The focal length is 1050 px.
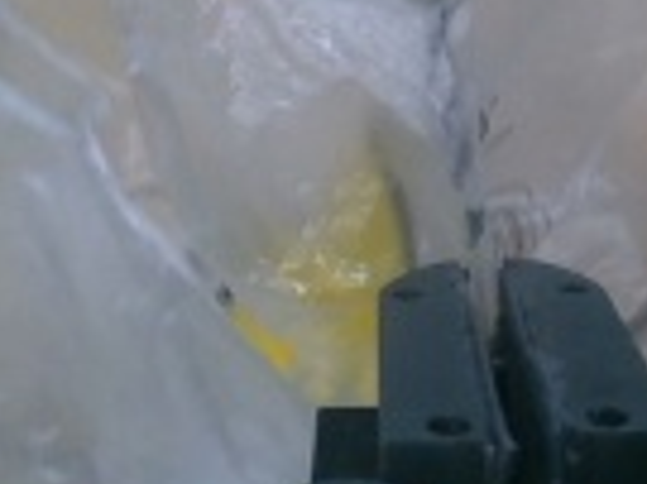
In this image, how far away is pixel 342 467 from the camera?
0.09m

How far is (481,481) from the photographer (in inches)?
3.06

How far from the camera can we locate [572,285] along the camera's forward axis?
0.362ft

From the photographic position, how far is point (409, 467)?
7.8 cm
